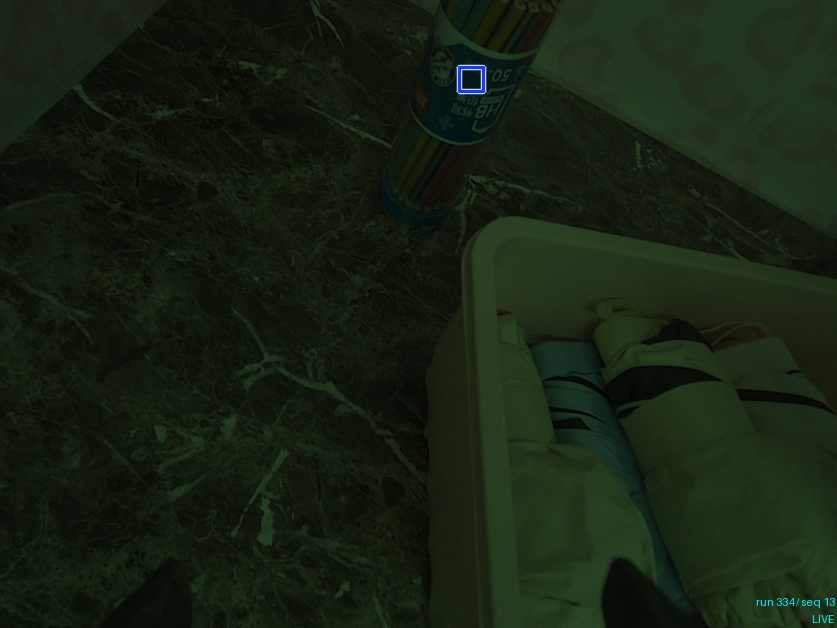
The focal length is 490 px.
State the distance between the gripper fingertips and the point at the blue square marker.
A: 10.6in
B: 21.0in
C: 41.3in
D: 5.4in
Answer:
A
